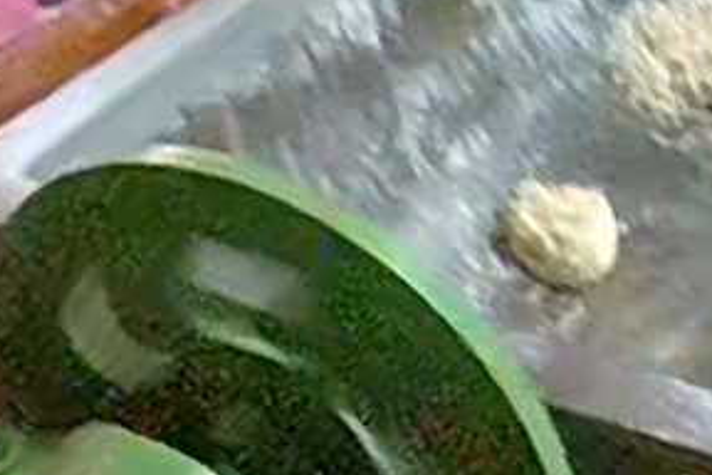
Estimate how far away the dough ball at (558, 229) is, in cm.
167.1
